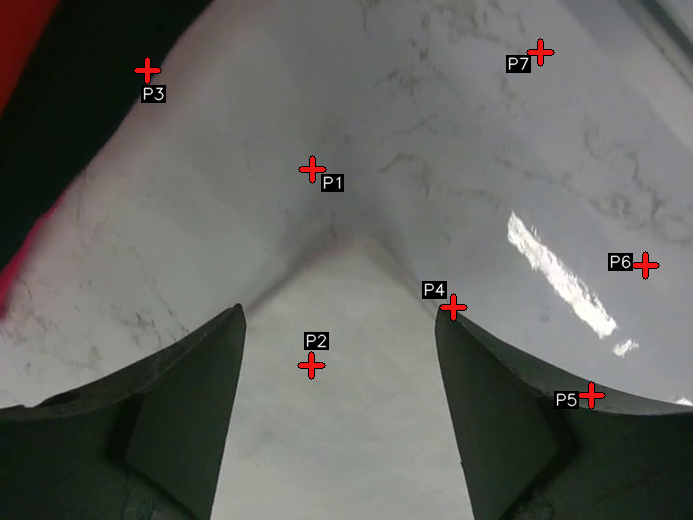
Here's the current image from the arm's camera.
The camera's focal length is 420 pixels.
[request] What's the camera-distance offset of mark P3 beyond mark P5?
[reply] 40 mm
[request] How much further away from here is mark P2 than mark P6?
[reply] 39 mm
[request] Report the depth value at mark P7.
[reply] 141 mm
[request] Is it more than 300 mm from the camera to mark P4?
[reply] no
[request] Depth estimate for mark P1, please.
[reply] 167 mm
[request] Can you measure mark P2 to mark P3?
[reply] 132 mm
